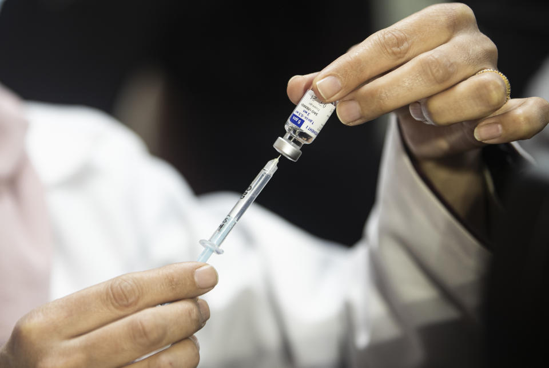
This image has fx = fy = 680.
Q1. For this image, determine the depth of the vaccine vial @ (303, 125). Measure in cm. Number only.
A1. 31.0

Q2. Is the vaccine vial @ (303, 125)'s width under 3 cm? Yes or no?
A2. yes

